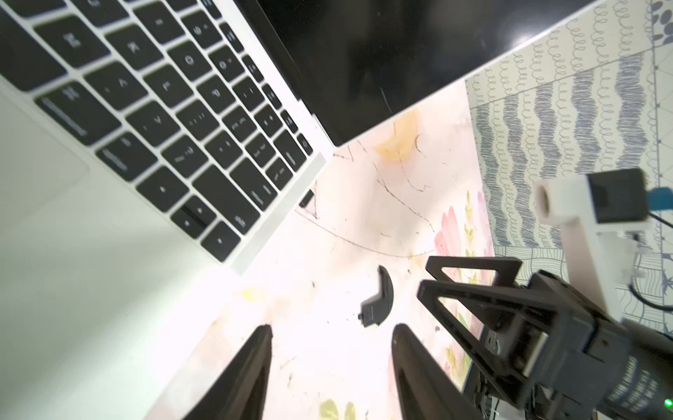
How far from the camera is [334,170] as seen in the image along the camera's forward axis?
215 millimetres

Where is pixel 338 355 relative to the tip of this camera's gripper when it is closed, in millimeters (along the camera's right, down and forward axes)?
(5, 72, 109)

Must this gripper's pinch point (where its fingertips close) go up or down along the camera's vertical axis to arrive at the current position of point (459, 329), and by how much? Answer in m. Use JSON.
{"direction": "down", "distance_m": 0.032}

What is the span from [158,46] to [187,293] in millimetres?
120

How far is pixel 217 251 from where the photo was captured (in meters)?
0.13

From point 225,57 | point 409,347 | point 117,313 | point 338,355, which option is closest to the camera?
point 409,347

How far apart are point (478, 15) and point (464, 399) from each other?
6.85 inches

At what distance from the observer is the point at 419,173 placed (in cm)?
33.6

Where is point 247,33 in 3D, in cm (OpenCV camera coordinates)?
(-5.5, -10.5, 15.4)

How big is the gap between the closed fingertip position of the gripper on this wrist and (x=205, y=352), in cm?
8.6

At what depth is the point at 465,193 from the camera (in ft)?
1.55

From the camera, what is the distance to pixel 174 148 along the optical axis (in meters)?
0.12

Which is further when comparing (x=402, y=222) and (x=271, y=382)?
(x=402, y=222)

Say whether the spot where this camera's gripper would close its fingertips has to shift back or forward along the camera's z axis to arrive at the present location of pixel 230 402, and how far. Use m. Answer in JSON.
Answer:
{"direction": "back", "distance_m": 0.034}

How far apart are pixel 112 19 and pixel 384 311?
27.7cm

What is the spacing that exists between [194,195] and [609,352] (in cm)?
24.0

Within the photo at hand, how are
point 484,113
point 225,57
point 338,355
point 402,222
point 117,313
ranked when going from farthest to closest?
point 484,113
point 402,222
point 338,355
point 225,57
point 117,313

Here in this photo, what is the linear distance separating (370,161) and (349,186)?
0.05 m

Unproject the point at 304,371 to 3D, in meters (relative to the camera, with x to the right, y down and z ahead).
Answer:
(-0.021, 0.119, 0.179)

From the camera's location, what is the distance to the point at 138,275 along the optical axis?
109mm

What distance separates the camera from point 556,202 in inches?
6.38

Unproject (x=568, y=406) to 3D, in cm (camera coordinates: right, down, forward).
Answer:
(13.7, 11.1, 13.8)

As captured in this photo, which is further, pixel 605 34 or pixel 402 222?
pixel 605 34

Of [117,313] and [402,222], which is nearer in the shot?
[117,313]

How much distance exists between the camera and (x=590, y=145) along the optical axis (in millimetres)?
478

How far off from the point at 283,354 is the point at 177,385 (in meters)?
0.06

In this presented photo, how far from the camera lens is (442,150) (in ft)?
1.33
